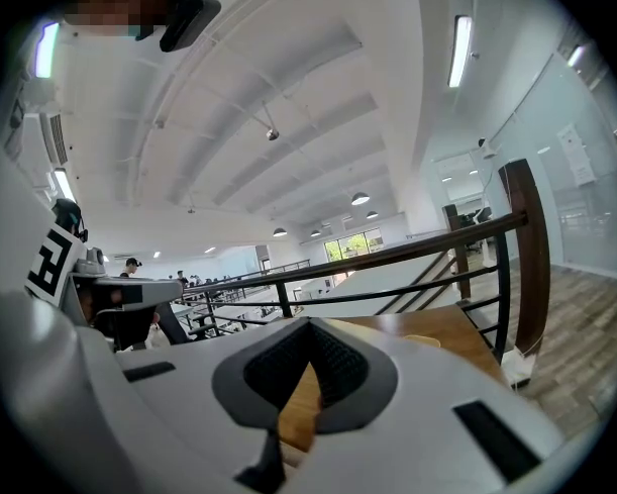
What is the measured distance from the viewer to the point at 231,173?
13.063 feet

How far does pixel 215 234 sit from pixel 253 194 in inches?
83.88

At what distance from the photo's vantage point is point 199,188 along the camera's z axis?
4088 mm

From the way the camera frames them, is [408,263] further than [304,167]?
No

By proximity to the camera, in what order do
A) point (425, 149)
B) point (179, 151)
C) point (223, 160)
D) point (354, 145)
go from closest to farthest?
point (425, 149) < point (179, 151) < point (223, 160) < point (354, 145)

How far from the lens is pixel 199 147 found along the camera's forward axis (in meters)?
2.683

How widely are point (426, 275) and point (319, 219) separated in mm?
5408

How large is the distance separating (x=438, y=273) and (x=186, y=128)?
16.725 feet

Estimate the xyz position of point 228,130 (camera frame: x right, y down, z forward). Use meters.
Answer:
(-1.640, -2.386, 2.473)

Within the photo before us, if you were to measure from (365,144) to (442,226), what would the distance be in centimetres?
313.1

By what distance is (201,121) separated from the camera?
2094mm

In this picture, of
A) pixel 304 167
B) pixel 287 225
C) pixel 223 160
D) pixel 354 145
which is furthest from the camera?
pixel 287 225

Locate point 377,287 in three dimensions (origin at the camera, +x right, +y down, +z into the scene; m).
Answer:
(1.096, 0.647, 2.273)

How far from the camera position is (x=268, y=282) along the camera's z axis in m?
1.169

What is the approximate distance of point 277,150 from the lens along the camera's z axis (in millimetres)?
3599

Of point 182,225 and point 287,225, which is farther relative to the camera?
point 287,225

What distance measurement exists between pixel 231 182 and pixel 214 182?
0.543 meters

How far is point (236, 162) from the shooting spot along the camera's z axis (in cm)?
360.8

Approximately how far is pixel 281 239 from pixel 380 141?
513.5cm

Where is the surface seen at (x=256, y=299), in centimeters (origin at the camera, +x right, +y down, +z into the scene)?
(-204.8, 209.2, 572.3)

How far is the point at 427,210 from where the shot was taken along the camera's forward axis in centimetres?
304.4

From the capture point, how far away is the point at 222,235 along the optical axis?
5447 millimetres

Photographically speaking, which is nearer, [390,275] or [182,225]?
[390,275]
